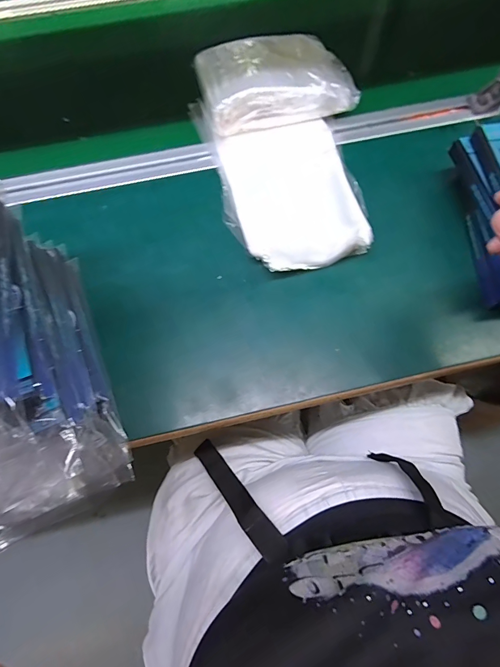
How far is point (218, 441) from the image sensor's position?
0.443 meters

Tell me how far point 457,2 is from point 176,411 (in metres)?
0.763

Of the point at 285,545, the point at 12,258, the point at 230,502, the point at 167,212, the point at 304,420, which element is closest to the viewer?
the point at 12,258

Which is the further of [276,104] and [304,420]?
[304,420]

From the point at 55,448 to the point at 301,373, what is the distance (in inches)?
8.49

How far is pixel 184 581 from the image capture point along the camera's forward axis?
1.177ft

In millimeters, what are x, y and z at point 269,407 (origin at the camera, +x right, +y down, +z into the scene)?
(19, 71, 337)

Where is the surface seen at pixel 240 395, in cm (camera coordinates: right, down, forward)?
(-0.9, 6.0, 34.3)

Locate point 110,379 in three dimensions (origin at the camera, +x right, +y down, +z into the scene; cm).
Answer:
(-13.2, 4.4, 33.3)

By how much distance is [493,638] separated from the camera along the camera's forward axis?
16.7cm

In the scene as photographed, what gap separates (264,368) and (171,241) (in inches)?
7.01

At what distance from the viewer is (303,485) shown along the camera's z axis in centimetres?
34.8

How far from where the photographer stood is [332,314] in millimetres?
365

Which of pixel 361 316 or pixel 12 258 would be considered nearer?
pixel 12 258

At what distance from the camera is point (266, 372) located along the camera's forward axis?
348mm

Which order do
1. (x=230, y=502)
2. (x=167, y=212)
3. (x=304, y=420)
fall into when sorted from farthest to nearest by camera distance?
(x=304, y=420)
(x=167, y=212)
(x=230, y=502)

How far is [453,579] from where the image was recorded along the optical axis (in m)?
0.184

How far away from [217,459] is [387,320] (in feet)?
0.823

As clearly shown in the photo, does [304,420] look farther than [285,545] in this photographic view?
Yes

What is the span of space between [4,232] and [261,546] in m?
0.334

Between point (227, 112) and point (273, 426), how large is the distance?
391 mm

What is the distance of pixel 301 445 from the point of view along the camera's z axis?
497mm

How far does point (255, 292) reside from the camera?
1.224 feet
